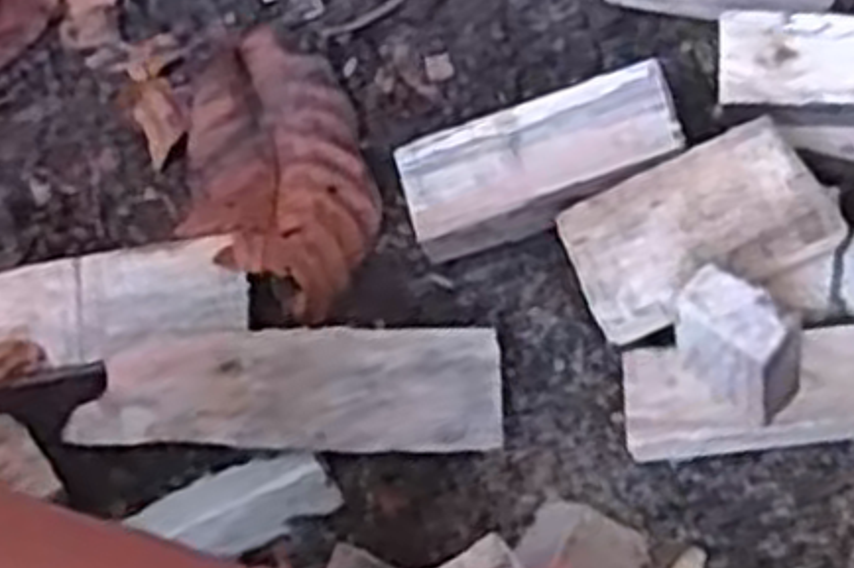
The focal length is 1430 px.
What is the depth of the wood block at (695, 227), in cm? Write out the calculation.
Endpoints: (591, 313), (835, 195)
Physical size ≈ 10.7 cm
Apparent size = sqrt((835 - 591)^2 + (313 - 195)^2) = 271 px
Distance from the camera = focal length * physical size / apparent size = 1430 * 10.7 / 271 = 56.5 cm
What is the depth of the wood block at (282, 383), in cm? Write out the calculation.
Endpoints: (70, 415), (505, 415)
Physical size ≈ 17.6 cm
Apparent size = 505 - 70 = 435 px
Distance from the camera = focal length * physical size / apparent size = 1430 * 17.6 / 435 = 57.9 cm
